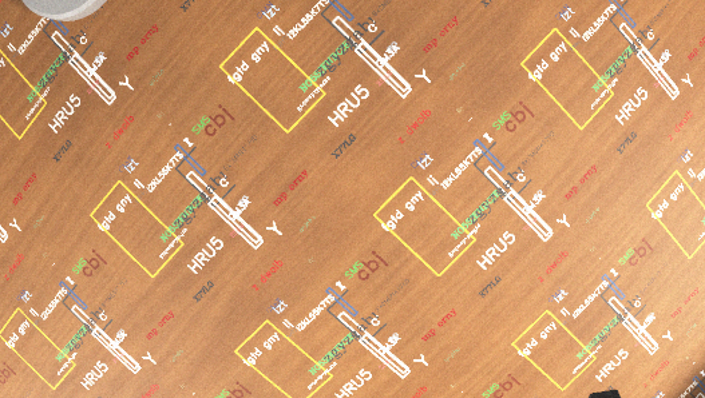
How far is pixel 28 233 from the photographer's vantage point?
1.420 feet

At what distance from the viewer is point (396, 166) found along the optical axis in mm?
425

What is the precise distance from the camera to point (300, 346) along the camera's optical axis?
451 millimetres

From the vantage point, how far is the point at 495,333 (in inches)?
17.75

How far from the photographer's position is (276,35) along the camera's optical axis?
0.41 m

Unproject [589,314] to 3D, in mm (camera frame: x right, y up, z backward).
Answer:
(194, -98, -450)

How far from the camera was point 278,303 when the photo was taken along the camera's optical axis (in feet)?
1.46

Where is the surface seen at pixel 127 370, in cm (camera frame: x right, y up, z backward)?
(-18.8, -14.7, -45.5)

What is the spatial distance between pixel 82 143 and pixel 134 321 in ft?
0.48

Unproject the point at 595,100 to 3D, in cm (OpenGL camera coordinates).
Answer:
(18.7, 7.4, -41.8)

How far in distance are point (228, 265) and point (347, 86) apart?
0.16m

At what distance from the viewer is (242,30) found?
0.41m

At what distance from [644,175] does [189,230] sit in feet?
1.18

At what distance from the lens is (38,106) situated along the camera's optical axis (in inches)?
16.29

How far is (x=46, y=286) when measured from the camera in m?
0.44
